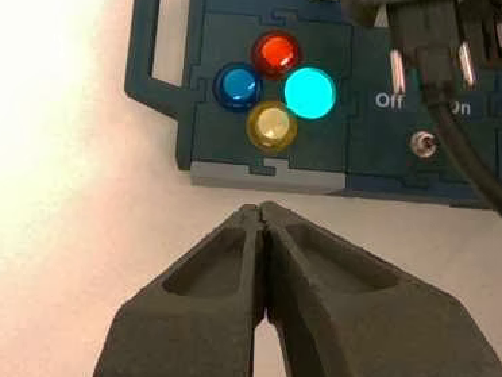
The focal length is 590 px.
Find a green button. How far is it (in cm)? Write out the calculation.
Location: (311, 92)
Opposite edges: (282, 93), (336, 93)
Size in pixels = 336 - 282 = 54 px
True size ≈ 3.5 cm
Distance from the camera = focal length · true size / size in pixels = 590 · 3.5 / 54 = 38.2 cm
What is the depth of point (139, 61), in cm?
38.2
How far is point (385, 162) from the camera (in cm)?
37.8
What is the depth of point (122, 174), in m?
0.455
